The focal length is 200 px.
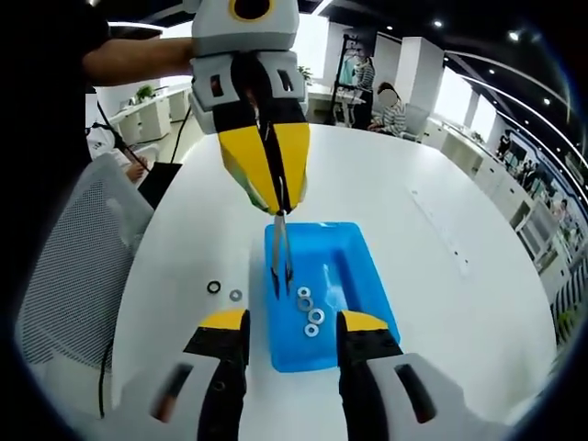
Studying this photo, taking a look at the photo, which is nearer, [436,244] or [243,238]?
[243,238]

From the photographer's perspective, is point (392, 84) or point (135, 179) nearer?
point (135, 179)

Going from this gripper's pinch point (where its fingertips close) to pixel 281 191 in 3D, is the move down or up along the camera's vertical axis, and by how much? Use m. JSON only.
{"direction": "up", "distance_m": 0.078}

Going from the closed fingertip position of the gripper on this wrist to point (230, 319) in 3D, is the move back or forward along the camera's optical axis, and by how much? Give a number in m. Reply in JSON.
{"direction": "back", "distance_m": 0.036}

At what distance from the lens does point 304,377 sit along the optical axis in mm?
159

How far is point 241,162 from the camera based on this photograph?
0.087 meters

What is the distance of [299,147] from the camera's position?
0.097m

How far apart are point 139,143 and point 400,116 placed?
3922 mm

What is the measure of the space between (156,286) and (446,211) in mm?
638

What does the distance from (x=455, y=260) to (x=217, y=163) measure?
58.1 centimetres

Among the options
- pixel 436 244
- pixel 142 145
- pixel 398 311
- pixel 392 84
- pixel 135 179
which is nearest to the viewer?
pixel 398 311

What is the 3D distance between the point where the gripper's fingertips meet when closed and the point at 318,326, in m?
0.097

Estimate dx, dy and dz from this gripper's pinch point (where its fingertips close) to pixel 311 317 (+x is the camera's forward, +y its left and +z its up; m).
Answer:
(0.082, -0.016, -0.046)

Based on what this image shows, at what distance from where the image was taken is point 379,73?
114.43 inches

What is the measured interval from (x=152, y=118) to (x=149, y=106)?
25.3cm

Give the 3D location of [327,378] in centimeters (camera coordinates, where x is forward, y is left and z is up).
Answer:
(15.8, -3.5, -16.6)

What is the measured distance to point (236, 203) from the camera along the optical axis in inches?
13.43

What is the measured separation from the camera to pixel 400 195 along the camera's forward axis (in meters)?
0.421

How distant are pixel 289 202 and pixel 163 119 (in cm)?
369.2

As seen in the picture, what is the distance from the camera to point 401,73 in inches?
103.47

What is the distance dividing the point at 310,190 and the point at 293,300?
0.768 ft

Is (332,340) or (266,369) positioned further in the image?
(332,340)

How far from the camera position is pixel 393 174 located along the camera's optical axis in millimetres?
497

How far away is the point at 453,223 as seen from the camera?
369 mm

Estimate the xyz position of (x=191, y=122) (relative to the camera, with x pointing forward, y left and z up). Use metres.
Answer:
(3.027, 2.021, 1.995)

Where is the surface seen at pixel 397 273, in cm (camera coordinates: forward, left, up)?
(26.4, -15.8, -7.5)

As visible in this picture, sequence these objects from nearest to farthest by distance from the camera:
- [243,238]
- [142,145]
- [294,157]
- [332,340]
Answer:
1. [294,157]
2. [332,340]
3. [243,238]
4. [142,145]
